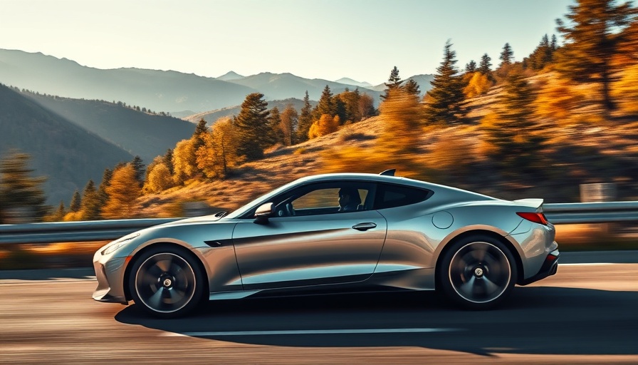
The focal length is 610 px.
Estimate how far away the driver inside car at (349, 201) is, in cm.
571.9
